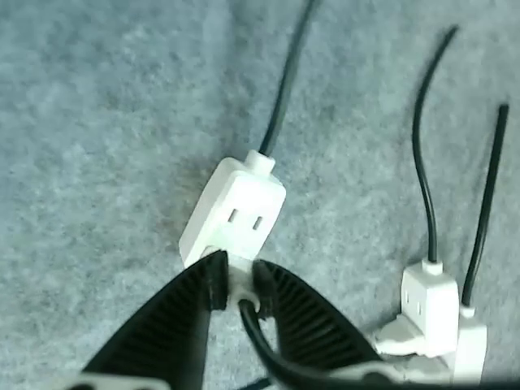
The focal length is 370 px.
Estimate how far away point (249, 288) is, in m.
0.118
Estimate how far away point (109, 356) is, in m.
0.081
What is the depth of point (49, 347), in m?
0.152
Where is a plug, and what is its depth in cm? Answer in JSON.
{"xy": [425, 329], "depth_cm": 19.9}
